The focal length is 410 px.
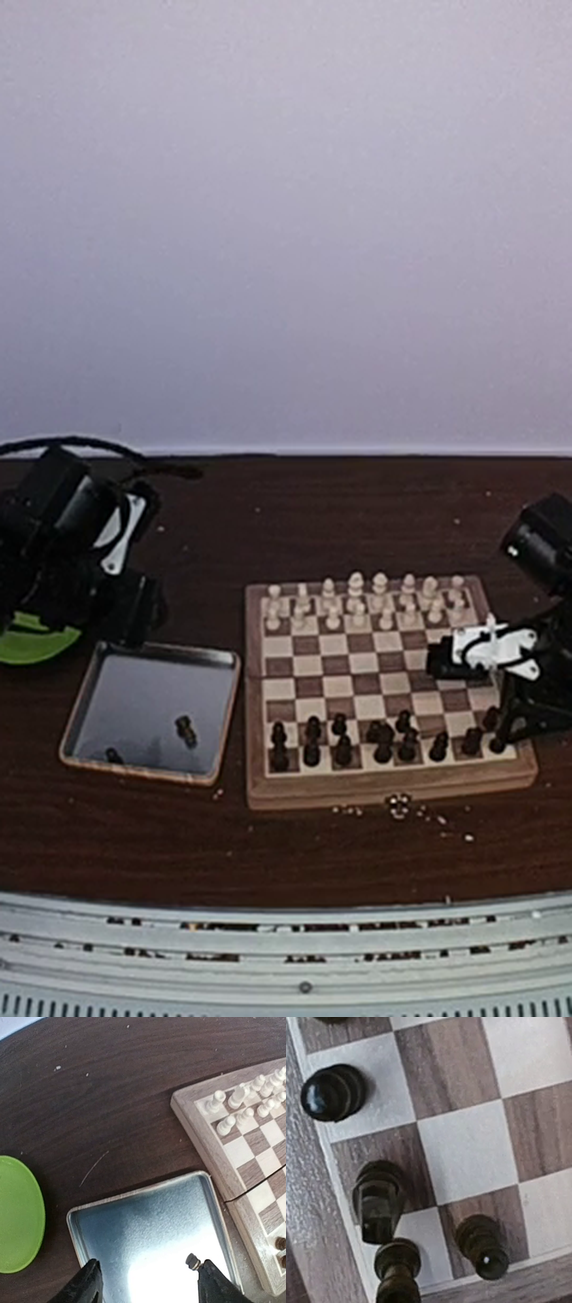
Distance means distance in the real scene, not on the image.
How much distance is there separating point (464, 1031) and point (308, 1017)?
0.169 feet

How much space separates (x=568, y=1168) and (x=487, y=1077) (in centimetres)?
4.5

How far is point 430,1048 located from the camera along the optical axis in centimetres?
13.0

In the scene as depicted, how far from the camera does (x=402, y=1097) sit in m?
0.13

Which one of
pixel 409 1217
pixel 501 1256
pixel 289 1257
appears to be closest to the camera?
pixel 501 1256

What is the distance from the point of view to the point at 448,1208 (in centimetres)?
14.2

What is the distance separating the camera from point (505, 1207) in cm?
14.4

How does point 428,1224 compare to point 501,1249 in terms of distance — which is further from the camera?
point 428,1224

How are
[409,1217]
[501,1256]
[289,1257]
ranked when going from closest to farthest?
[501,1256], [409,1217], [289,1257]

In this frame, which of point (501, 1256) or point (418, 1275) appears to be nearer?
point (501, 1256)

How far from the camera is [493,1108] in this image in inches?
5.36

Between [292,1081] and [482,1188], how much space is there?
0.244ft

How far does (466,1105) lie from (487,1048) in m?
0.02

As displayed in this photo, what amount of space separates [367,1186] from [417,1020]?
2.28 inches

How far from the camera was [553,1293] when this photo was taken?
0.15m

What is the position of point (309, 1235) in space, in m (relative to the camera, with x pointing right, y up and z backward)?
(-0.042, -0.027, -0.141)

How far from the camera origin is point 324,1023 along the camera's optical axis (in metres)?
0.12

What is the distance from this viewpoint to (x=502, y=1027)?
0.13m

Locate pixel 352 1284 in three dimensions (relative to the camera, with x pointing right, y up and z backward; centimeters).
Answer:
(-2.7, -4.7, -14.6)

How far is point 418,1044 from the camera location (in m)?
0.13

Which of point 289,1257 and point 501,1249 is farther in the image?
point 289,1257

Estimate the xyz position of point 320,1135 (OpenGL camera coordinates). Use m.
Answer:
(-0.036, 0.008, -0.133)

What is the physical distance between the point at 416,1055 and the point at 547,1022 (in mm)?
47
